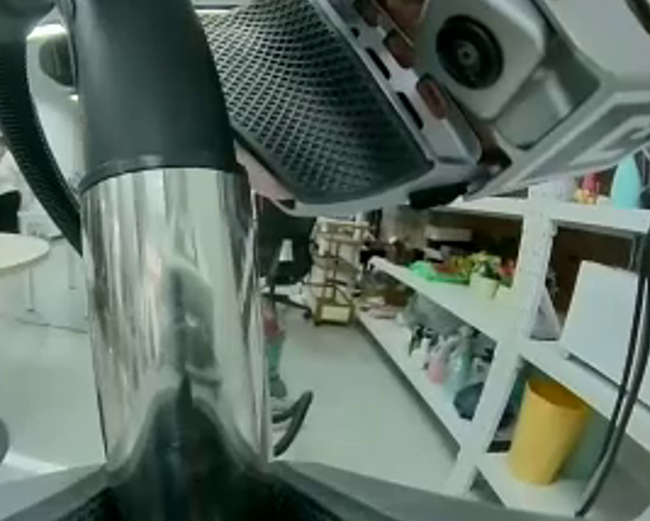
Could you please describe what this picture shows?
A shiny metal cylinder with a black top and a gray device with a mesh-patterned panel fill the foreground, with white shelves of assorted items, including a yellow bin, in a bright room behind them.
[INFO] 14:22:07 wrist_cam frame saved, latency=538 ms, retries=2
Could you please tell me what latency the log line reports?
The log line reports a latency of 538 ms.
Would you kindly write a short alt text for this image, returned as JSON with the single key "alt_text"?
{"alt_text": "Close-up of a shiny metal cylinder and gray equipment in a room with white storage shelves"}
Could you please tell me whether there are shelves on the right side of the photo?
Yes, there are.
the depth at the chrome wand tube at (171, 468)?
6.9 cm.
